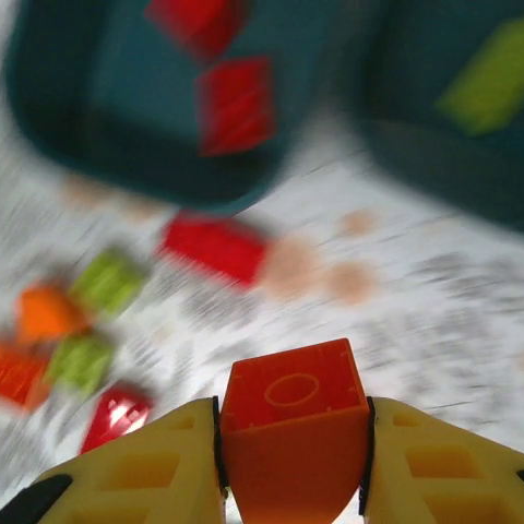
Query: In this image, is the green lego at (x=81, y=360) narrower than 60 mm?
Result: Yes.
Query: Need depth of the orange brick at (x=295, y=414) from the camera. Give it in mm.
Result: 79 mm.
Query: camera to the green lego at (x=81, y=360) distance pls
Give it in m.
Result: 0.27 m.
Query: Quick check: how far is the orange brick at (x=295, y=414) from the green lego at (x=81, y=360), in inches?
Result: 9 in.
